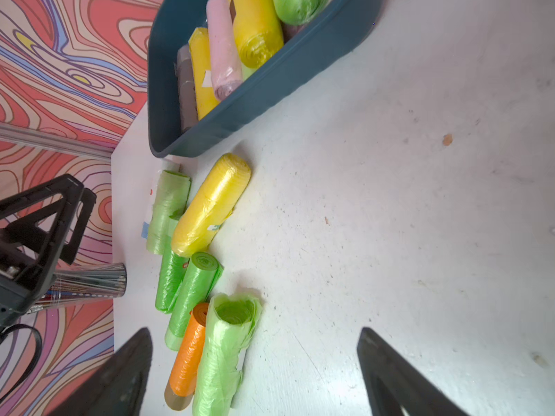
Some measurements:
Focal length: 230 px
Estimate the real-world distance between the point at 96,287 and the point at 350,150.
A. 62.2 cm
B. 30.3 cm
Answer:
A. 62.2 cm
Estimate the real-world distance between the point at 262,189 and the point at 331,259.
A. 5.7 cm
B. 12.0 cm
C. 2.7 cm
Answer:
B. 12.0 cm
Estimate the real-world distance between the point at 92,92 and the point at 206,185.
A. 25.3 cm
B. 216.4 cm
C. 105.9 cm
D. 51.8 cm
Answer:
D. 51.8 cm
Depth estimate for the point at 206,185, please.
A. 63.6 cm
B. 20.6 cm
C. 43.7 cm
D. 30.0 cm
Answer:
D. 30.0 cm
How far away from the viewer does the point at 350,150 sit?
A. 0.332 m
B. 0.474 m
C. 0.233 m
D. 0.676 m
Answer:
C. 0.233 m
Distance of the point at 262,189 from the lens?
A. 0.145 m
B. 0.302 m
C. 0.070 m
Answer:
B. 0.302 m
